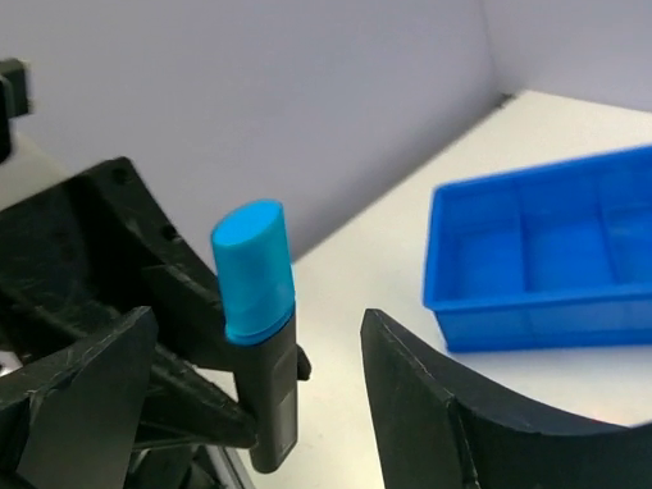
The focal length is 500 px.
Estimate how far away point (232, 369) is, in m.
0.161
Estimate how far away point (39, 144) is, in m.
0.598
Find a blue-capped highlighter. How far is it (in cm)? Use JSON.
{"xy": [251, 246], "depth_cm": 13.1}
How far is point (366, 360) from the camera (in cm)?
14.0
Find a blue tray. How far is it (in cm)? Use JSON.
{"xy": [550, 256], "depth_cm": 57.2}
